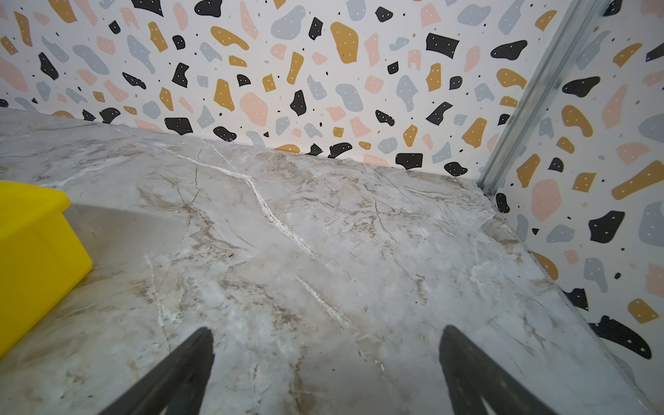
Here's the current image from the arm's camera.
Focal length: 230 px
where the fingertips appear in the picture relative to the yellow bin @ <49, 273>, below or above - below
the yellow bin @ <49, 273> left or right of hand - left
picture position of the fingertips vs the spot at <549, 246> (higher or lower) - lower
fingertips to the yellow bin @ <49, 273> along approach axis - 3.1 inches
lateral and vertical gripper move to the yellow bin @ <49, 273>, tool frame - left by 8.4 inches; down by 1.5 inches
